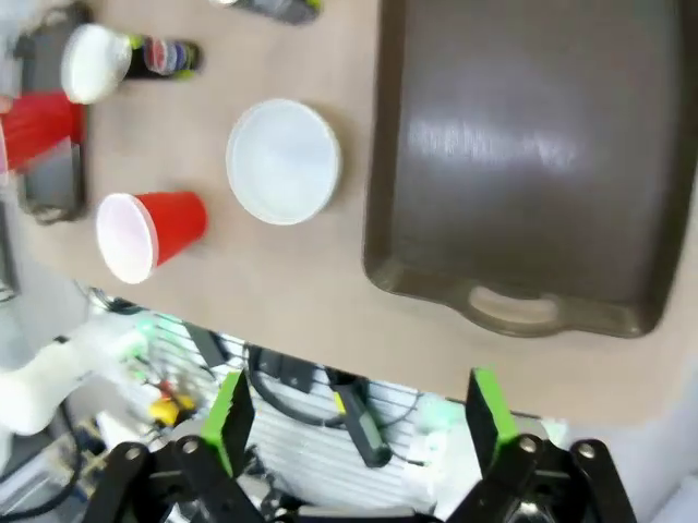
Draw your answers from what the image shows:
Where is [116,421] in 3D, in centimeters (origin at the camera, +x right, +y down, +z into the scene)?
(-69.8, 45.3, 97.6)

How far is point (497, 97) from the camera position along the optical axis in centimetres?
29.4

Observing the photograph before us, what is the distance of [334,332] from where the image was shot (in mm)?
438

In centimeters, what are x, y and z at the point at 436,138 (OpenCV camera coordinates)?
(7.6, -11.4, 32.6)

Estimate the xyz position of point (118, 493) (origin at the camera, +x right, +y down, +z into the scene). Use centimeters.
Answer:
(-5.9, 5.7, 7.6)

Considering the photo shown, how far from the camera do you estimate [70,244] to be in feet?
2.025

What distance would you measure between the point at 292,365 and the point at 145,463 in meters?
0.579

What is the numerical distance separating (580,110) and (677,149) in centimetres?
9.8

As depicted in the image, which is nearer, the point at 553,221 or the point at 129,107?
the point at 553,221

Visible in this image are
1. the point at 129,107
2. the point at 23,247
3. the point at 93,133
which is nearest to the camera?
the point at 129,107

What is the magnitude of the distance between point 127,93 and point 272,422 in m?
0.651

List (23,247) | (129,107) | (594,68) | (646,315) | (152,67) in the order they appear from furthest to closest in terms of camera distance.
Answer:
(23,247) > (129,107) > (152,67) > (646,315) > (594,68)

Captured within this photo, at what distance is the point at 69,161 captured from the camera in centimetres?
54.9

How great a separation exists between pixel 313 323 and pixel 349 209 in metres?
0.140

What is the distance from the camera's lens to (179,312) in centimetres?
53.4

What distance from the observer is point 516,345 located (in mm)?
362

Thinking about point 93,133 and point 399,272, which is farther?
point 93,133

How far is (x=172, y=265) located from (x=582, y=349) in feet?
1.674

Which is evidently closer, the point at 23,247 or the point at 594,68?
the point at 594,68

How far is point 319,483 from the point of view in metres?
0.775

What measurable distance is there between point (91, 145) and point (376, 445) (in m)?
0.680

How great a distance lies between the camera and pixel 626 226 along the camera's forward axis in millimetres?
285

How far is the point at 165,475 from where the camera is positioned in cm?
9.0
